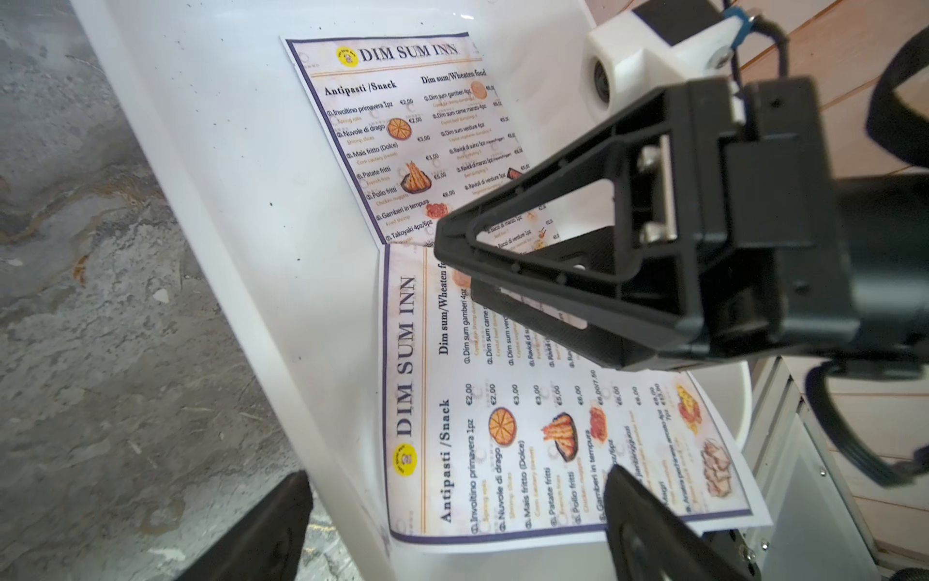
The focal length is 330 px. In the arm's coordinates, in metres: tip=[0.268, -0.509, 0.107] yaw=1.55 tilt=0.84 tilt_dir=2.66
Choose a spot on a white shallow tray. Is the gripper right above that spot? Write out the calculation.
White shallow tray: pixel (195, 61)
Spot straight below the gripper: (388, 445)
Gap right in the picture ≈ -0.106 m
Gap up in the picture ≈ 0.173 m
Picture right, in the arm's axes = (cos(yaw), sin(yaw)) = (cos(1.55), sin(1.55)) = (0.021, 1.000)
Picture up, in the arm's axes = (-sin(yaw), cos(yaw)) = (-1.000, 0.021)
Move = gap right · picture right + gap up · picture up = -0.106 · (0.021, 1.000) + 0.173 · (-1.000, 0.021) = (-0.175, -0.102) m
Goal = tip + move = (0.268, -0.509) + (-0.175, -0.102) = (0.093, -0.611) m
Distance to move = √((-0.175)² + (-0.102)²) = 0.203 m
Lined up (within 0.02 m)? 0.203 ≥ 0.02, so no
